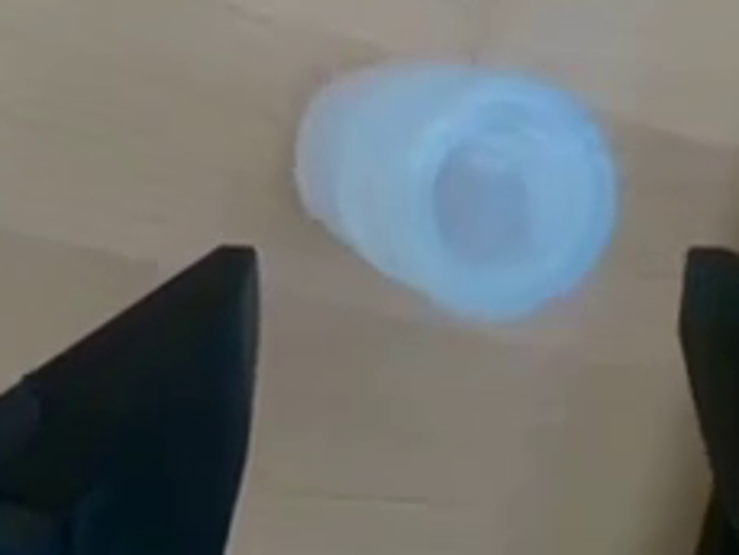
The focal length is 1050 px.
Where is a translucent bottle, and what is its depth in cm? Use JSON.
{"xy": [453, 156], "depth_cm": 13.2}
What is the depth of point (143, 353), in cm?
8.2
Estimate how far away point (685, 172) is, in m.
0.21
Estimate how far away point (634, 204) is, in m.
0.21
